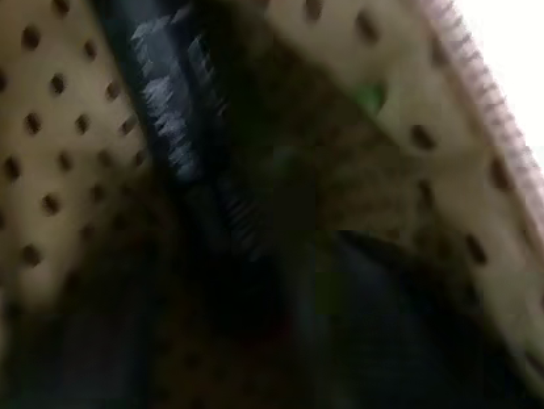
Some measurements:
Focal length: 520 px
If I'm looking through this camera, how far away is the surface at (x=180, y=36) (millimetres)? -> It's roughly 97 mm from the lens.
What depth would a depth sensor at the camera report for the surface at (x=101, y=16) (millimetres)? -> Maybe 95 mm.
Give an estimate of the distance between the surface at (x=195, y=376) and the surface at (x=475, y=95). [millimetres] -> Approximately 74 mm.
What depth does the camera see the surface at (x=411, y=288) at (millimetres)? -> Looks like 76 mm.
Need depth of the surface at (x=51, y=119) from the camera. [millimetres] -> I'd say 97 mm.
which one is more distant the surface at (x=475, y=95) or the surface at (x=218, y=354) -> Looks like the surface at (x=218, y=354).
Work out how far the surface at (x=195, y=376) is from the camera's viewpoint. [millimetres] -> It's roughly 104 mm from the lens.
